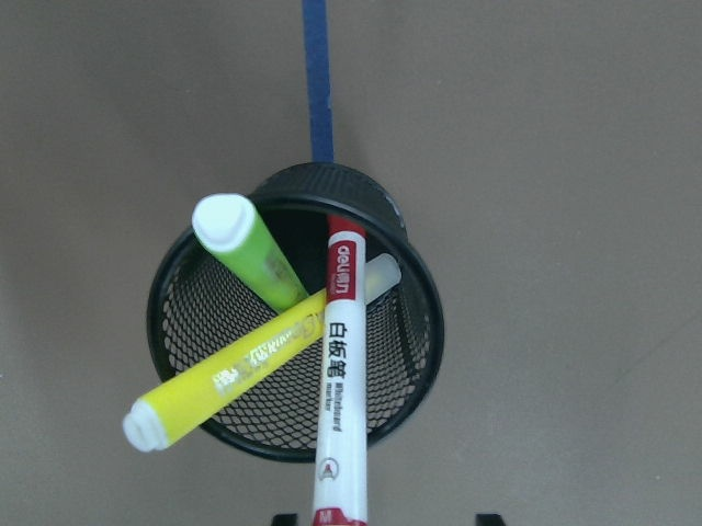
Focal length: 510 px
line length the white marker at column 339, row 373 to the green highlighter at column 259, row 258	2 inches
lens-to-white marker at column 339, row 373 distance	6 inches
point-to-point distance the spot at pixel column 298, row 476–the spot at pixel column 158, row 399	7 inches
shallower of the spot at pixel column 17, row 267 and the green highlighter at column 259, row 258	the green highlighter at column 259, row 258
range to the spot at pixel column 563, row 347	10 inches
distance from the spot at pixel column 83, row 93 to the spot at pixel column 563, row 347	10 inches
